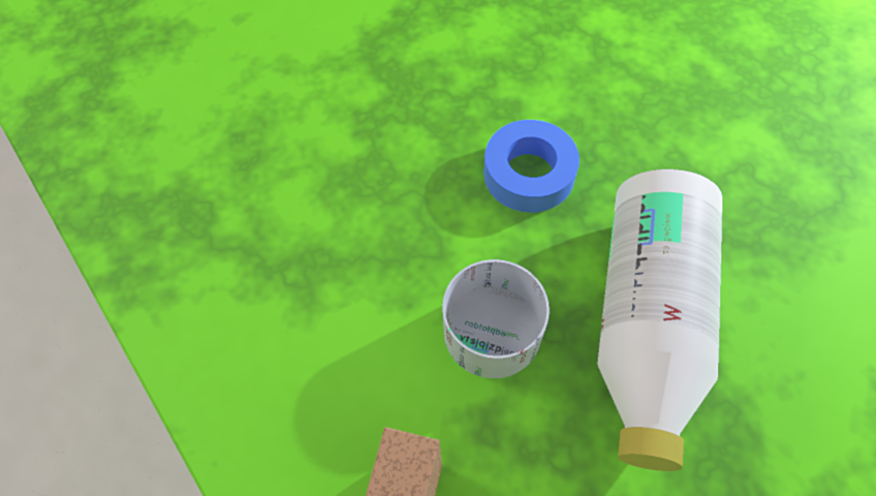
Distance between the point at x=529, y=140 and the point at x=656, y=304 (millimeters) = 150
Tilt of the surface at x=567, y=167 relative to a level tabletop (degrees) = 0
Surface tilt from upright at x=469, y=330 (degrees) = 90
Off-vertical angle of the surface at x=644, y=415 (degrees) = 50
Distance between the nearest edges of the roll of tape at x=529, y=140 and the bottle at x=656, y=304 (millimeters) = 29
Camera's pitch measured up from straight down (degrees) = 28
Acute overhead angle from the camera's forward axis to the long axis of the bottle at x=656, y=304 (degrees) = 15
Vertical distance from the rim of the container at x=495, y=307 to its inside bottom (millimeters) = 33
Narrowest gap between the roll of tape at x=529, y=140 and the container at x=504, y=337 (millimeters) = 56
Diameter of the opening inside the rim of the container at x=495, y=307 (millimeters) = 55
